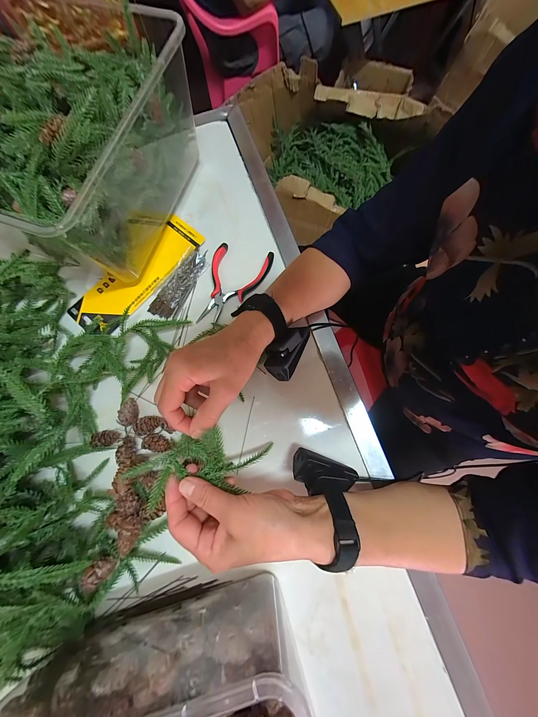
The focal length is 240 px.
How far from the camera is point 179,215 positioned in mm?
381

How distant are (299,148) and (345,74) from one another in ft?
1.327

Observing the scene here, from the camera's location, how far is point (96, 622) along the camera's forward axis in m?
0.268

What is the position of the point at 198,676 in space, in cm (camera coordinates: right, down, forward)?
(-6.0, 27.1, 20.1)

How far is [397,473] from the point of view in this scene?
0.469m

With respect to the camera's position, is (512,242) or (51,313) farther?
(51,313)

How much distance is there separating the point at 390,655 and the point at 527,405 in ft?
1.021

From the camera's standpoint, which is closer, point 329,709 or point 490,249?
point 490,249

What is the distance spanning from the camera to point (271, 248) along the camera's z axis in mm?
363

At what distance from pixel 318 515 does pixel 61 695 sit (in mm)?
263

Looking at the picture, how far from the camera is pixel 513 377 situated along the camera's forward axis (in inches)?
8.57

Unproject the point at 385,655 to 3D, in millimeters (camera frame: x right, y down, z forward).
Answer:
(131, 333, 265)

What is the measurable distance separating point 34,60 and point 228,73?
3.753 feet

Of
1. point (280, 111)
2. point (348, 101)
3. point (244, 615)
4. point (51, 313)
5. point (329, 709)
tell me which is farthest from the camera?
point (280, 111)

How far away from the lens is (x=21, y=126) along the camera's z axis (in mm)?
249

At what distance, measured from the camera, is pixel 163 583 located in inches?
11.07

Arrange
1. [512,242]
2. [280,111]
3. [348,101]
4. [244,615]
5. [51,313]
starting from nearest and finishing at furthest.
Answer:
[512,242], [244,615], [51,313], [348,101], [280,111]

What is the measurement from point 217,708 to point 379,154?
1306 millimetres

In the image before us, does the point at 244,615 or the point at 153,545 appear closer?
the point at 244,615

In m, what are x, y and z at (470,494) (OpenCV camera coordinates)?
(0.221, 0.149, 0.259)

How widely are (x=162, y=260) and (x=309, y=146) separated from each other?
965mm

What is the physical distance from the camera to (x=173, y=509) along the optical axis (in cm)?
21.5

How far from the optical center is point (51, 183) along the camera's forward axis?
0.260m
